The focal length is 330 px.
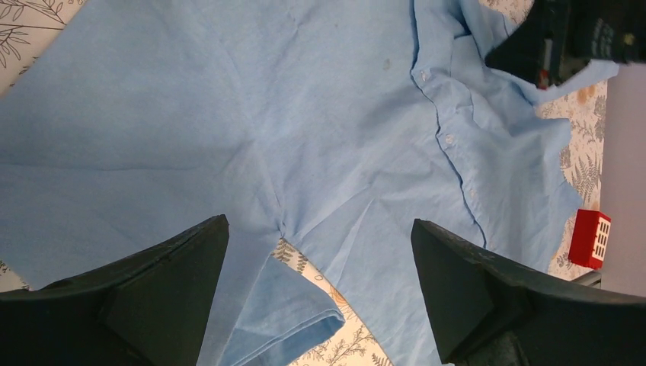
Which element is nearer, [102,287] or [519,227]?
[102,287]

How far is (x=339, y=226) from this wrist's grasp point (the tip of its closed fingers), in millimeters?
158

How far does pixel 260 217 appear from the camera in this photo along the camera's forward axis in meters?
0.267

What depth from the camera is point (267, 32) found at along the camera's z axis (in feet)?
0.861

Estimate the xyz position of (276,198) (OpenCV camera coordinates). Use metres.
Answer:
(-0.039, 0.010, 0.271)

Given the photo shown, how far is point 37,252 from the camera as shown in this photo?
0.642ft

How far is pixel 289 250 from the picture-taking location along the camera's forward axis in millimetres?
287

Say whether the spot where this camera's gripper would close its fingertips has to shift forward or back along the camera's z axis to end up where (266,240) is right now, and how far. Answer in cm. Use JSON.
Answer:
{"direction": "forward", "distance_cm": 11.9}

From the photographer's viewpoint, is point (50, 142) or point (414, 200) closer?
point (50, 142)

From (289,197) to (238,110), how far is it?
0.081 m

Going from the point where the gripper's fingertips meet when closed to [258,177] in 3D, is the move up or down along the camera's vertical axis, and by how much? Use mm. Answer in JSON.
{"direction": "up", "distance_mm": 26}

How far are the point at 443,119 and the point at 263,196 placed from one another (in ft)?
0.775

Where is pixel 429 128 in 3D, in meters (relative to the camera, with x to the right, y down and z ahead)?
(0.117, -0.065, 0.366)

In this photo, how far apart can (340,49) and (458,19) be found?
0.600 feet

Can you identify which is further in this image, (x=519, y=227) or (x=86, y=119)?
(x=519, y=227)

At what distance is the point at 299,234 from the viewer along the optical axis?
28.4 cm

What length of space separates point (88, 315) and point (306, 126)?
23.7cm

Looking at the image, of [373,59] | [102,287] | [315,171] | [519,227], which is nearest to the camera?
[102,287]

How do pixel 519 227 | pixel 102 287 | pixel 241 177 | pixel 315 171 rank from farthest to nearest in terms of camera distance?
pixel 519 227 → pixel 315 171 → pixel 241 177 → pixel 102 287

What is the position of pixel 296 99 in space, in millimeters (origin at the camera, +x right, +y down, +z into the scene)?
(-24, -74, 280)

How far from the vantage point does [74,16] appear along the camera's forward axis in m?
0.197

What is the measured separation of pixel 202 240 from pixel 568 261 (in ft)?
2.294

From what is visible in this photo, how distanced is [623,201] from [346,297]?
0.668 meters

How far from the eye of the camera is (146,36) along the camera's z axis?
0.218m

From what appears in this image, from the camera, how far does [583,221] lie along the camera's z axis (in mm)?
595

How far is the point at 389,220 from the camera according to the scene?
1.118 feet

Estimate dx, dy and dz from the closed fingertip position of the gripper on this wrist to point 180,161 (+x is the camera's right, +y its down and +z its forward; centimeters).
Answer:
(-10.1, -3.7, 8.6)
